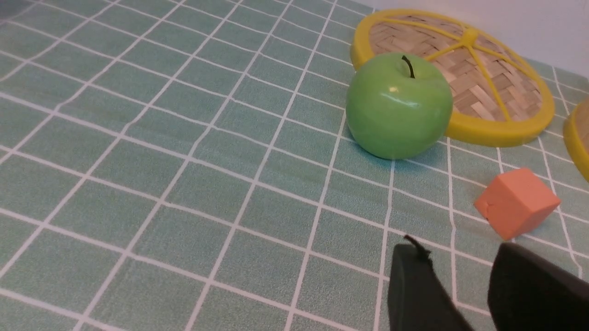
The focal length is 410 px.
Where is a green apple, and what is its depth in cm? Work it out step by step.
Position in the image: (399, 102)
Endpoints: (346, 102), (452, 110)
Size in pixels = sqrt((452 - 346)^2 + (110 - 102)^2) = 106 px
Physical size ≈ 7.8 cm
Depth = focal length * physical size / size in pixels = 410 * 7.8 / 106 = 30.2 cm
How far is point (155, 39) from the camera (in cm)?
37.2
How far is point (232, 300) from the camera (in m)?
0.225
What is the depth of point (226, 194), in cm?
27.3
